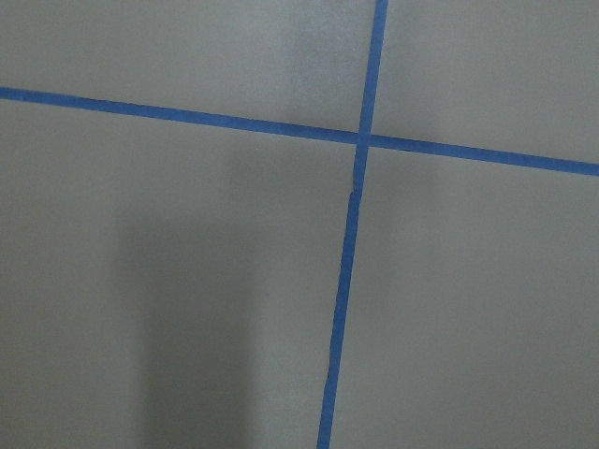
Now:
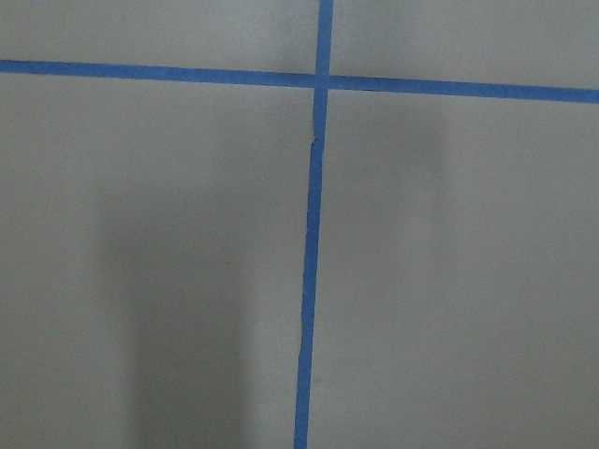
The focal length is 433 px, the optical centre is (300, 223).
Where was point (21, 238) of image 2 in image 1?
[80, 258]
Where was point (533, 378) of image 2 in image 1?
[537, 422]
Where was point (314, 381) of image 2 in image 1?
[337, 410]
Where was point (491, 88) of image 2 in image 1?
[513, 157]
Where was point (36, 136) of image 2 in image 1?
[104, 166]
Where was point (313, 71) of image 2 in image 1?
[356, 130]
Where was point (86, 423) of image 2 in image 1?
[121, 435]
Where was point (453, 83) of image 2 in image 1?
[479, 150]
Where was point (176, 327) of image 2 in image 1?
[214, 351]
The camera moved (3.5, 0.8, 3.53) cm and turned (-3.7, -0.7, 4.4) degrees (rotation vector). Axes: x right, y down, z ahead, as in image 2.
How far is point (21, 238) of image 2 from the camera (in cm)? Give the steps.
Same point in image 1: (80, 258)
Lens distortion: small
With the camera's turn undone = (80, 258) rotated by (3.7, 0.7, -4.4) degrees = (90, 246)
Parallax in x = 90 - 21 = 69 px
Pixels from centre = 90 - 300 = -210 px
Depth = (focal length * move right - pixels from centre * move ahead) / parallax = (433 * 3.5 - (-210) * 3.53) / 69 = (1515.5 - (-741.3)) / 69 = 2256.8 / 69 = 32.7 cm
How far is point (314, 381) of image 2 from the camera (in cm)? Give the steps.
Same point in image 1: (337, 410)
Lens distortion: small
With the camera's turn undone = (337, 410) rotated by (3.7, 0.7, -4.4) degrees = (354, 374)
Parallax in x = 354 - 314 = 40 px
Pixels from centre = 354 - 300 = 54 px
Depth = (focal length * move right - pixels from centre * move ahead) / parallax = (433 * 3.5 - 54 * 3.53) / 40 = (1515.5 - 190.62) / 40 = 1324.88 / 40 = 33.1 cm
